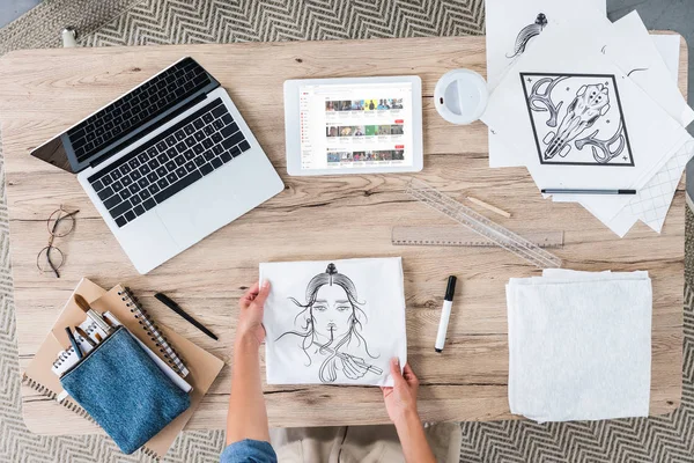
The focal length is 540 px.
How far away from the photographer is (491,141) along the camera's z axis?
0.95m

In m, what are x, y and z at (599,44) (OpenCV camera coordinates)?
(0.44, -0.32, 0.93)

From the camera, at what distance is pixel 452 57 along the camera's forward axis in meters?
0.94

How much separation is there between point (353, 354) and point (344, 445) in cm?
25

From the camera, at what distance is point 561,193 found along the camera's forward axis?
3.11 feet

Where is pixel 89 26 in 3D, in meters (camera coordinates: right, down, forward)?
(-0.70, -0.55, 1.45)

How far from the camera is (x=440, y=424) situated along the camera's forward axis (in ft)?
3.73

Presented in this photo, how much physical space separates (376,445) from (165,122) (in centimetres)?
74

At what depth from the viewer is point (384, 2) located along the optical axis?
1437 mm

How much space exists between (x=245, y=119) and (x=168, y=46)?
0.18 metres

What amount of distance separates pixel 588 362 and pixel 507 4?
642 mm

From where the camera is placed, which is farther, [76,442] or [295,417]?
[76,442]

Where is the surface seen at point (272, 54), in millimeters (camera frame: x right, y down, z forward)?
(-129, -306, 932)

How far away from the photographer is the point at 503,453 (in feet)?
4.89

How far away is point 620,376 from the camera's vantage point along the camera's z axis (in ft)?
3.10

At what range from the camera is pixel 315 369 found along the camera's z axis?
37.4 inches

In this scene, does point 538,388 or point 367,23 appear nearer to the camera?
point 538,388

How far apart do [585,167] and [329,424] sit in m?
0.65

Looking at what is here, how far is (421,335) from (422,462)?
0.22 m

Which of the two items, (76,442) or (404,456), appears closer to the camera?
(404,456)

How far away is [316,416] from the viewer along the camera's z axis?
969 mm
